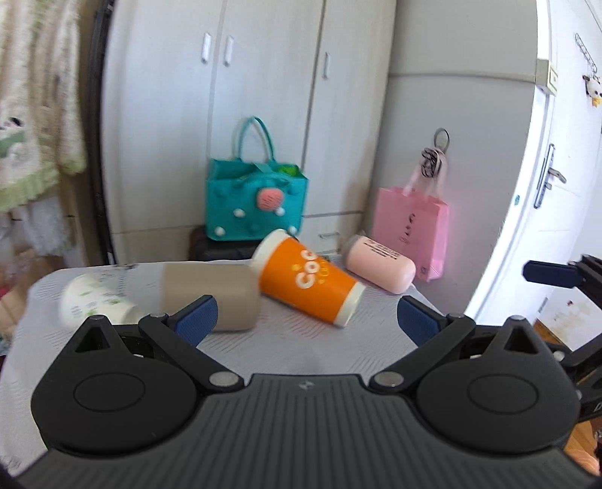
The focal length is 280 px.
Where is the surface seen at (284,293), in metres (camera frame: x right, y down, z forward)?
(-0.024, 0.075, 0.337)

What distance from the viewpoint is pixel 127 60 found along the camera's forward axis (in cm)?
58.5

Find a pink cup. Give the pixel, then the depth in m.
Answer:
[380, 269], 0.411 m

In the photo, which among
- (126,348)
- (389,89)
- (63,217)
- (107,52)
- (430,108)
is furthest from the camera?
(389,89)

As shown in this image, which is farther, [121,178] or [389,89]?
[389,89]

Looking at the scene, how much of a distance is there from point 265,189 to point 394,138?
0.628 metres

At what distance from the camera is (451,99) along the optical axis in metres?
0.778

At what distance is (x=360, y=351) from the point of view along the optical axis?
0.304 metres

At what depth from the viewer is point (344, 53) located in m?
0.886

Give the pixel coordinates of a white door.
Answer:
(546,188)

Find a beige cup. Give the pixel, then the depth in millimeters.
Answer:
[216,280], 281 millimeters

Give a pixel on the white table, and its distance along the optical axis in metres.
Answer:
[301, 346], 0.300 metres

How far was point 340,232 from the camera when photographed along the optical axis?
1.266 meters

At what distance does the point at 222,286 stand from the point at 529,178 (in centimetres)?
83.5

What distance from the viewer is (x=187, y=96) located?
28.61 inches

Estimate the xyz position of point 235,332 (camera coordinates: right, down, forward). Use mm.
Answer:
(-79, 116, 304)

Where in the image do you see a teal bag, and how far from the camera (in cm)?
(256, 199), 76.8 cm

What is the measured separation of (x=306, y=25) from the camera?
77.7 cm

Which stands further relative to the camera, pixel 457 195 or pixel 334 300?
pixel 457 195

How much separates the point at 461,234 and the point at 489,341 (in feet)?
2.750

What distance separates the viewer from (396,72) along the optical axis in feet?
3.278

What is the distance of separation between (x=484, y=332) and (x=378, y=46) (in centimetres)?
118.1

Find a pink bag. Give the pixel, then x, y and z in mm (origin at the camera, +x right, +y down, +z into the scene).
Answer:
[414, 230], at (373, -7, 901)
